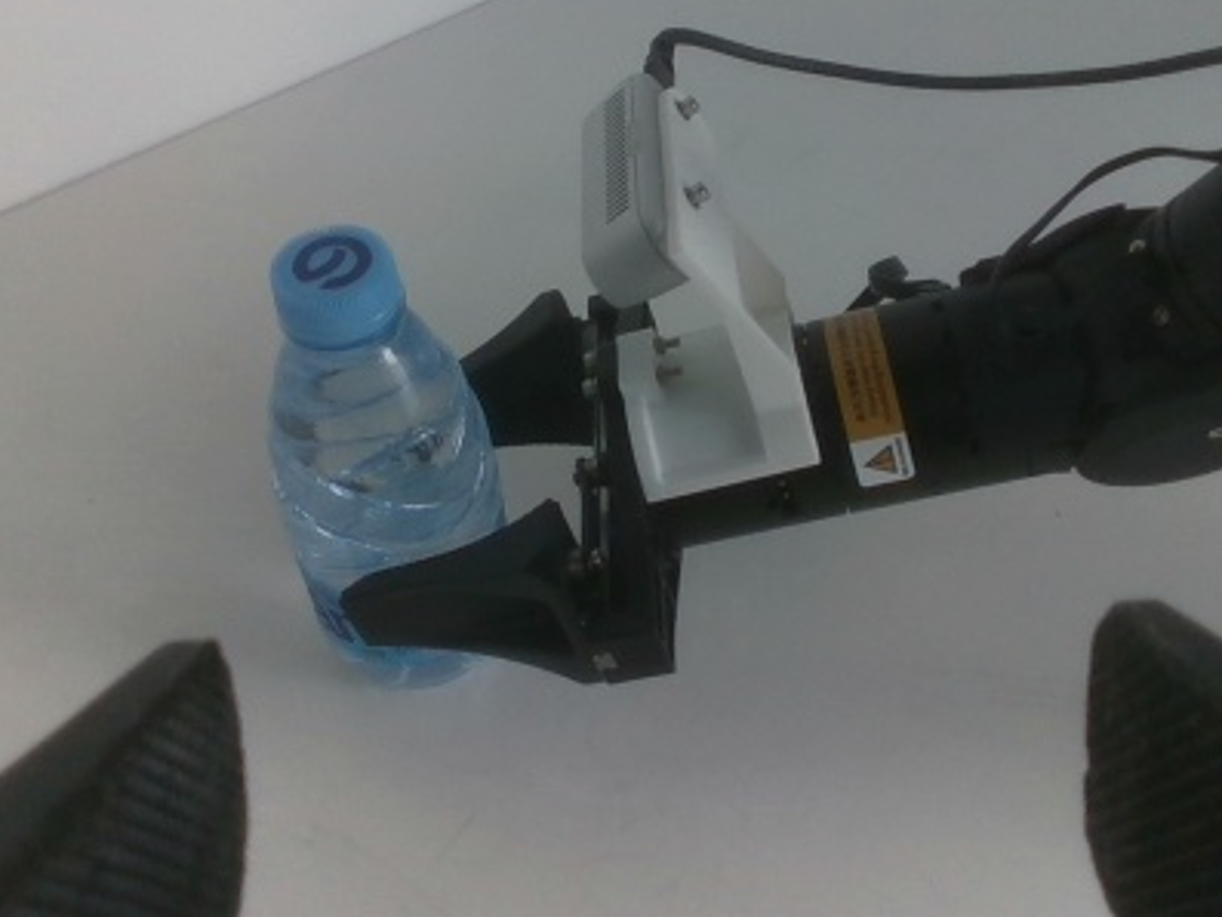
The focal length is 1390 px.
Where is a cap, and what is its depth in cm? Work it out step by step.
Pixel: (337, 281)
Edges: (274, 302), (398, 274)
Span in the image = √((398 − 274)² + (302 − 274)²) = 127 px
True span ≈ 3.0 cm
Depth = focal length × true span ÷ span in the image = 1390 × 3.0 ÷ 127 = 32.8 cm
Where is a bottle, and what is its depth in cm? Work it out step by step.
Pixel: (383, 460)
Edges: (276, 482), (488, 429)
Span in the image = √((488 − 276)² + (482 − 429)²) = 219 px
True span ≈ 5.9 cm
Depth = focal length × true span ÷ span in the image = 1390 × 5.9 ÷ 219 = 37.4 cm
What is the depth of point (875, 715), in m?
0.43
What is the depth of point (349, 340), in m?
0.34
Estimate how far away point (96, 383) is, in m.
0.54
